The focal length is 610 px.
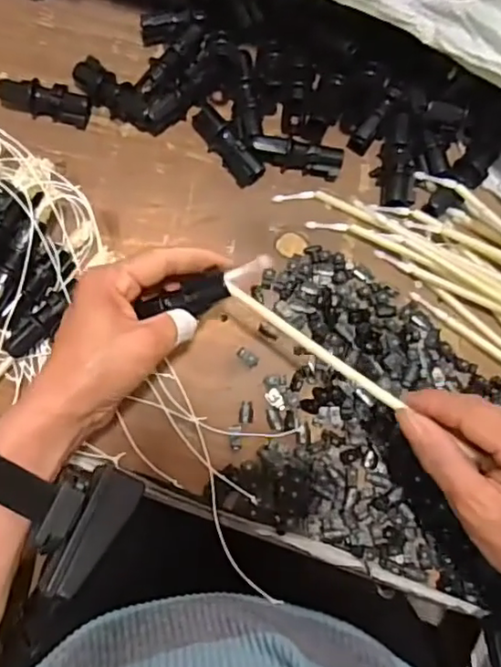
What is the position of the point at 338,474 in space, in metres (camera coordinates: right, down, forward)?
(0.057, 0.094, 0.409)

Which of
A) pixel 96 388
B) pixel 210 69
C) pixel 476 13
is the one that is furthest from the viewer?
pixel 210 69

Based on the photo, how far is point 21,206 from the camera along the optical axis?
14.88 inches

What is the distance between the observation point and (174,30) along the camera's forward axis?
0.455 m

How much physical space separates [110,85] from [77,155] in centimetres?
5.6

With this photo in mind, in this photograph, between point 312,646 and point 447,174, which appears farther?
point 447,174

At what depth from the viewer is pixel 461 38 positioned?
39.5cm

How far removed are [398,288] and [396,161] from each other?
0.292 feet

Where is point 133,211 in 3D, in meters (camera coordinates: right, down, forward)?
(-0.085, -0.089, 0.443)

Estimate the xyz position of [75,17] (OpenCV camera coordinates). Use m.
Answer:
(-0.136, -0.244, 0.469)

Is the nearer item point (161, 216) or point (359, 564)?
point (359, 564)

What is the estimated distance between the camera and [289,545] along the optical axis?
39.3 centimetres

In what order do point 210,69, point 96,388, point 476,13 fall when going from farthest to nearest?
point 210,69 → point 476,13 → point 96,388

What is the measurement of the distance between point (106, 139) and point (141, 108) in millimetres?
37

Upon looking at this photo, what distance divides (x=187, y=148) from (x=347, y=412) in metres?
0.225

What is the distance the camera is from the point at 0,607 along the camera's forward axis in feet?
1.026

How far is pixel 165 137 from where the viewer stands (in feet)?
1.498

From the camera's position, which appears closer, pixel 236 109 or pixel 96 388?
pixel 96 388

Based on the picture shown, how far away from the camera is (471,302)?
1.445ft

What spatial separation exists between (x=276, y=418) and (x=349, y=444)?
51mm

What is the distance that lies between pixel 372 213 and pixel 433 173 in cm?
5.2

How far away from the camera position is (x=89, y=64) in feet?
1.457

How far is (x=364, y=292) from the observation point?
0.437 meters
